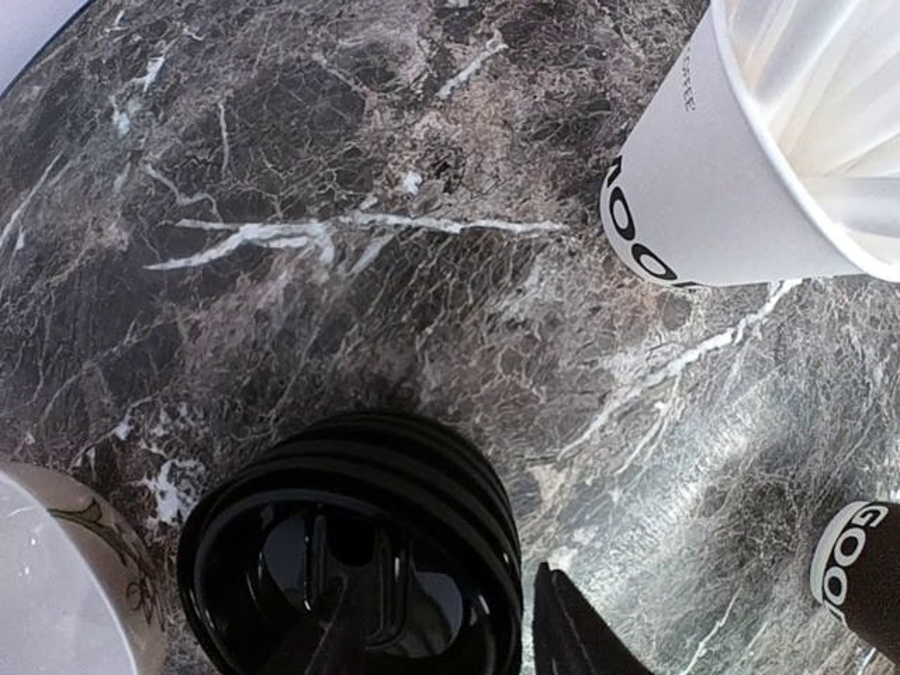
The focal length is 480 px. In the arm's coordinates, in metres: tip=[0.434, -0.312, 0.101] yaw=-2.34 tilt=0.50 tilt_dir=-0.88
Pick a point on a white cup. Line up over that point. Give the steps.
White cup: at (79, 594)
Going straight down, the gripper lands at: (448, 587)
Offset right in the image ≈ -0.155 m
Offset up in the image ≈ -0.048 m
Image right, in the arm's axes = (cos(yaw), sin(yaw)) = (cos(-2.34), sin(-2.34)) = (-0.696, -0.718)
Image up, in the arm's axes = (-sin(yaw), cos(yaw)) = (0.718, -0.696)
Move = offset right × image right + offset up × image up = -0.155 × (-0.696, -0.718) + (-0.048) × (0.718, -0.696) = (0.073, 0.145) m
Target = tip + move = (0.434, -0.312) + (0.073, 0.145) = (0.507, -0.167) m
Length of the move = √(0.073² + 0.145²) = 0.162 m
Lined up already (within 0.02 m)? 0.162 ≥ 0.02, so no
